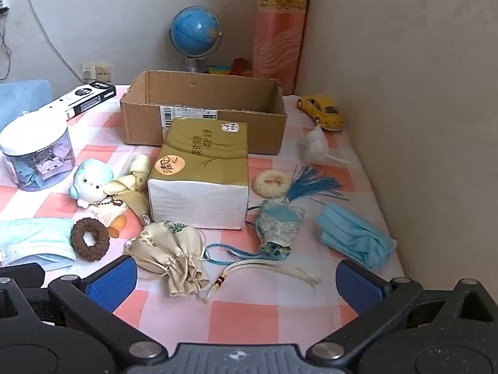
Taking x to grow rightward, would the offset dx = x_object - x_centre for the pouch be negative or positive?

negative

Using top-left origin pixel coordinates, which of the yellow toy car or the blue embroidered sachet at (277,226) has the maximum vertical coordinate?

the blue embroidered sachet

To push the pouch away from the yellow toy car, which side of the pouch does my hand go on, left or right, from the camera's view?

right

Should I tell a person facing the camera to turn to their left from the blue embroidered sachet at (277,226) to find the crumpled mask?

yes

Considering only the yellow toy car and the pouch, is the pouch in the foreground or the background?

the foreground

Supposing the image were spun a quarter turn four times, would the crumpled mask lie to the left or right of the blue embroidered sachet at (277,226)?

right

